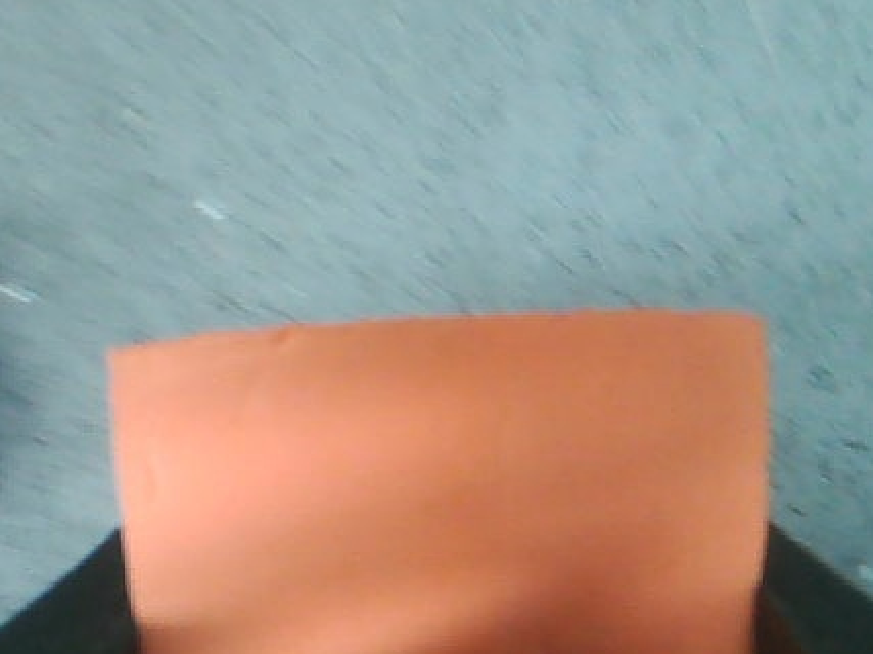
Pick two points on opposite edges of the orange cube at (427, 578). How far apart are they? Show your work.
Actual size ≈ 5.4 cm
Edges: (129, 578), (759, 578)
Size in the image = 759 - 129 = 630 px
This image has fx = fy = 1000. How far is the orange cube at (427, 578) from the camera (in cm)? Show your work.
Distance = focal length * actual size / size in the image = 1000 * 5.4 / 630 = 8.6 cm
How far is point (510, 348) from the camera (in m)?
0.084
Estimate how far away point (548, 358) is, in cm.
8.4
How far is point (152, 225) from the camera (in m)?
0.261
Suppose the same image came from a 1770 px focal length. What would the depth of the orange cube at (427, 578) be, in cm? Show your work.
Distance = focal length * actual size / size in the image = 1770 * 5.4 / 630 = 15.2 cm
